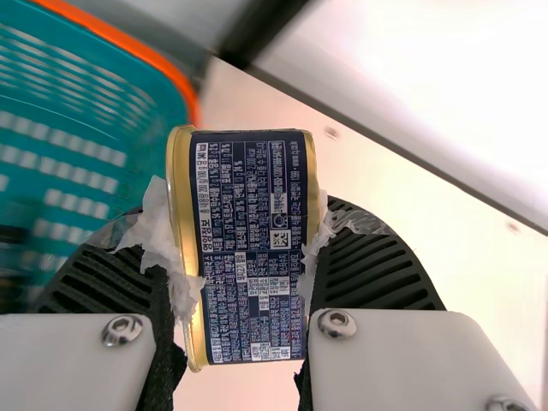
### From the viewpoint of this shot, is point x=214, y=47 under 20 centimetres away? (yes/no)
no

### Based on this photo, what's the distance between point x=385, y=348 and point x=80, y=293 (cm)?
Approximately 7.3 centimetres.

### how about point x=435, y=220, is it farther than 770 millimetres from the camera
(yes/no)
no

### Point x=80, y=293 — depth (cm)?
It's roughly 8.3 centimetres from the lens.

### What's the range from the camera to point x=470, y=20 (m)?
Approximately 0.290 metres.

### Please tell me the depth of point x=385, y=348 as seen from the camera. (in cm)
Approximately 6.4 centimetres.

